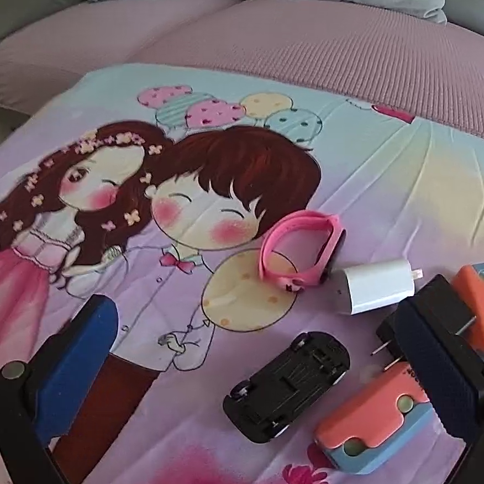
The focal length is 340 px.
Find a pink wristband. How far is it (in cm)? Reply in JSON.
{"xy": [305, 218], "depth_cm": 23.8}
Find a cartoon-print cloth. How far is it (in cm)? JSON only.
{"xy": [428, 193], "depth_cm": 26.4}
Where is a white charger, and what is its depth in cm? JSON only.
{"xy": [361, 288], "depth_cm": 17.8}
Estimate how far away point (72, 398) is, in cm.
7.1
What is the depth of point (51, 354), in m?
0.072
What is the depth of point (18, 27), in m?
0.869
